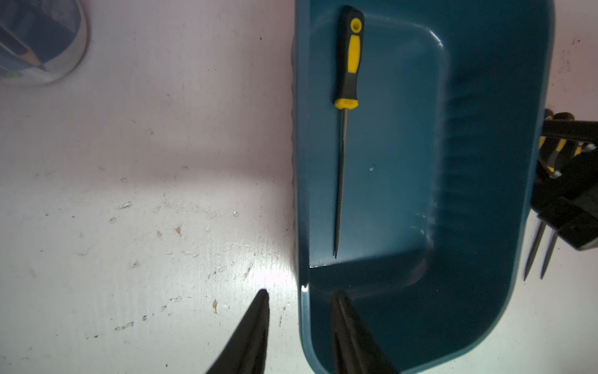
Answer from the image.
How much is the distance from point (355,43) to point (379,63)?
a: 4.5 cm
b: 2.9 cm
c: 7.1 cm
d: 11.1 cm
b: 2.9 cm
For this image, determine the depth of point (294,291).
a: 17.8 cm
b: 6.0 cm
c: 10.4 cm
a: 17.8 cm
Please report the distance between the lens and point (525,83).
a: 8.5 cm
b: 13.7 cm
b: 13.7 cm
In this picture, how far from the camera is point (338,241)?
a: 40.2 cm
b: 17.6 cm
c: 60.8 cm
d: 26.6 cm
b: 17.6 cm
